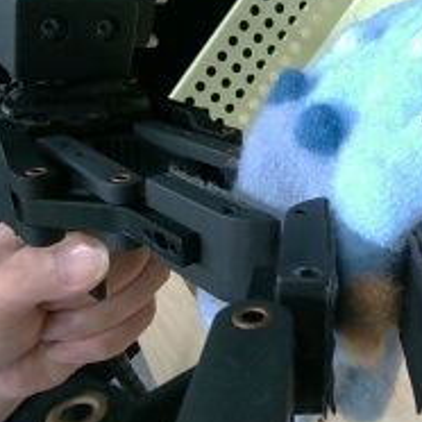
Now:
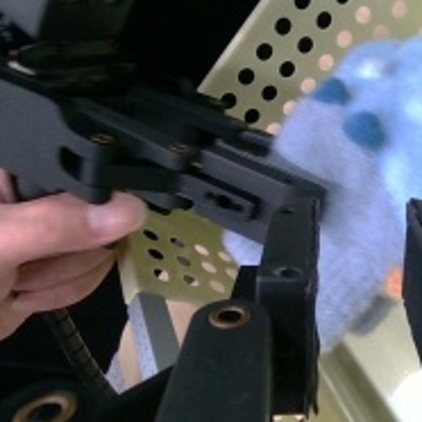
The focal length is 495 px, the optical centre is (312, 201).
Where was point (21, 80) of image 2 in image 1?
moved
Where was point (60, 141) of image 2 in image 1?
moved
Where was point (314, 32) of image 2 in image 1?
[252, 45]
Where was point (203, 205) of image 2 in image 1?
moved
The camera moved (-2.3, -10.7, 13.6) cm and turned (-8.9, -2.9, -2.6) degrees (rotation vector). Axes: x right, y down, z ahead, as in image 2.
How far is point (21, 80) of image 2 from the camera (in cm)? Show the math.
Match in image 1: it moved, so can't triangulate
Depth by eye ≈ 15.3 cm
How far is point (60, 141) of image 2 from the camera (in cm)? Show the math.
Match in image 1: it moved, so can't triangulate
Depth by eye ≈ 14.9 cm
